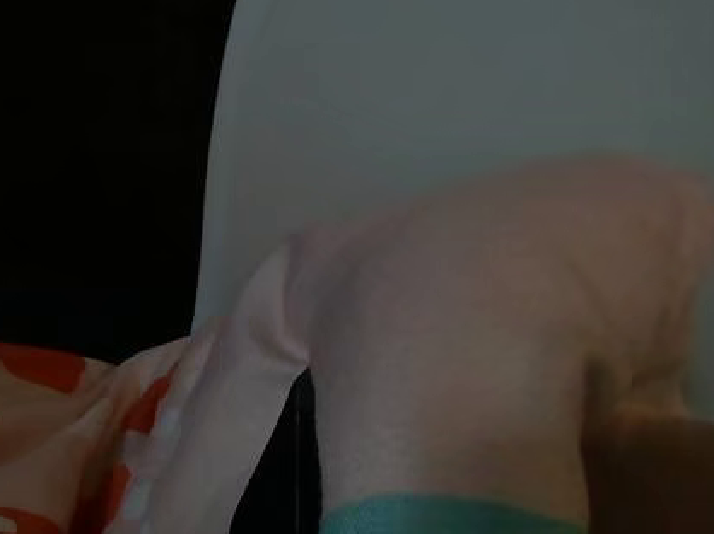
Looking at this photo, is pixel column 410, row 45 or pixel column 554, row 372 farther from where the picture was taken? Answer in a sentence.
Of pixel column 410, row 45 and pixel column 554, row 372, the camera is farther from pixel column 410, row 45.
does pixel column 239, row 389 sit closer to the lens than pixel column 585, row 219 does
no
Pixel column 549, row 87 — depth? Answer in a sentence.
The z-distance from the camera to pixel column 549, row 87 is 0.279 metres.
Find the distance between pixel column 520, row 374 and pixel column 554, row 372. Answer in a sentence.
Measured in 3D, the distance from pixel column 520, row 374 to pixel column 554, row 372 is 0.005 metres.
